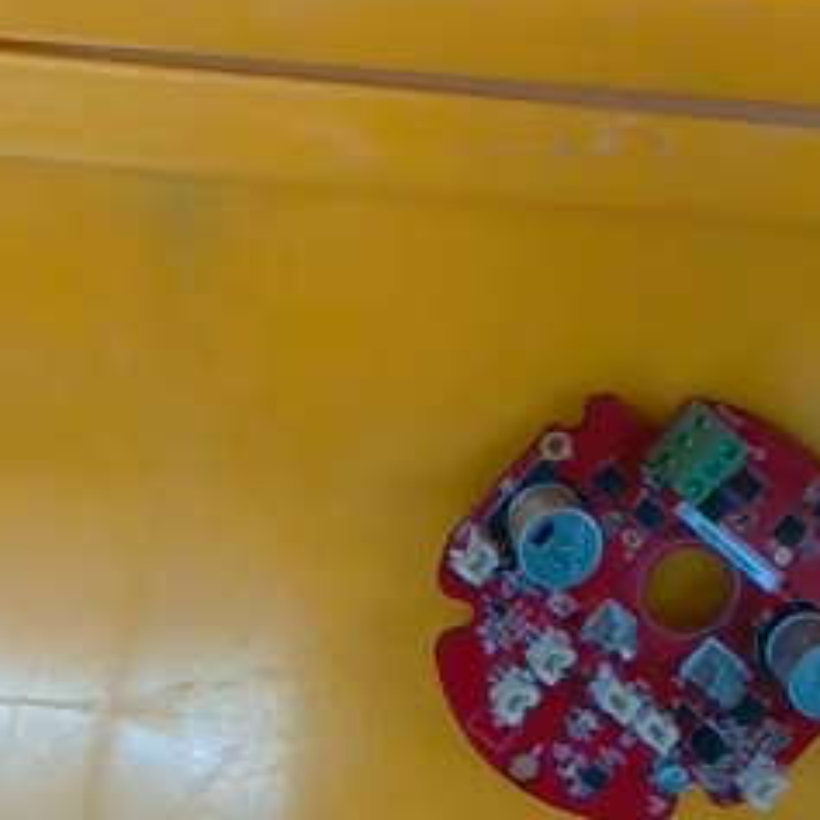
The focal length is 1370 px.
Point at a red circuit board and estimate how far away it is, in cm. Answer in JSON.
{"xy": [589, 700], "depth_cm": 27.6}
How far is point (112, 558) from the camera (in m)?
0.281
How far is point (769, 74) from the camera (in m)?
0.188
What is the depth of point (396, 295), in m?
0.265
